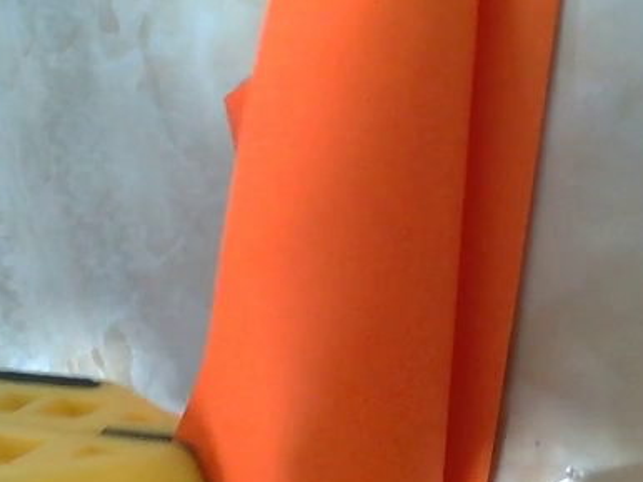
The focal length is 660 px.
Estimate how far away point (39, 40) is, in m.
0.219
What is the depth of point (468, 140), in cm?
8.9
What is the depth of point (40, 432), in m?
0.105
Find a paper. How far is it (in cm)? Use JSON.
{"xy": [373, 239], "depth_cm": 8.8}
